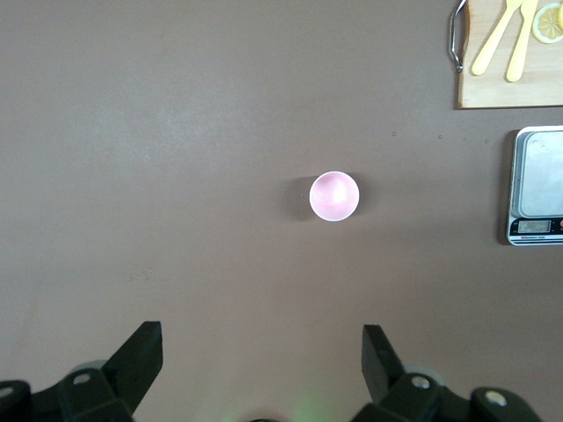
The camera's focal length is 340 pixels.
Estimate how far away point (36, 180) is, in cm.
61.5
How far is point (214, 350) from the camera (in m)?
0.670
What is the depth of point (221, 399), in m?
0.690
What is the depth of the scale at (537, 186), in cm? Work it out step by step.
Actual size ≈ 20.4 cm
Edges: (534, 127), (534, 244)
Size in pixels = 244 − 127 = 117 px
Depth = focal length × actual size ÷ size in pixels = 340 × 20.4 ÷ 117 = 59.3 cm
